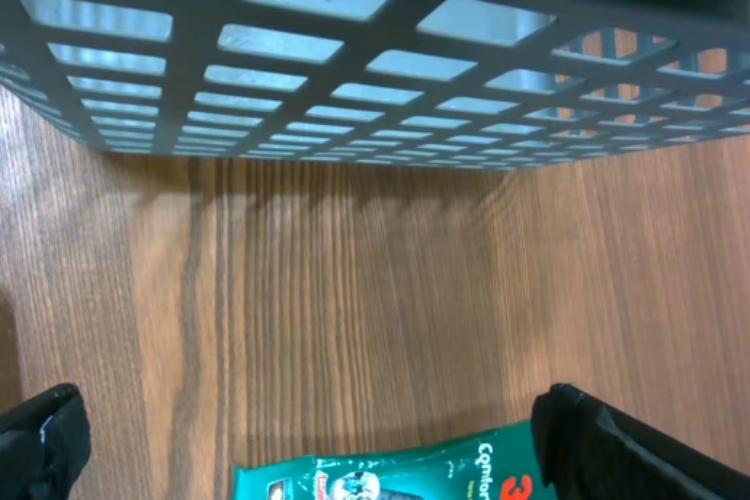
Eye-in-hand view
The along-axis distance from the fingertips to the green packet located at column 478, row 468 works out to 7 inches.
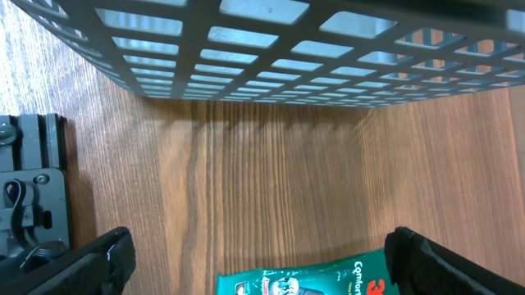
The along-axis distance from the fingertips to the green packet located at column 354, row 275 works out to 7 inches.
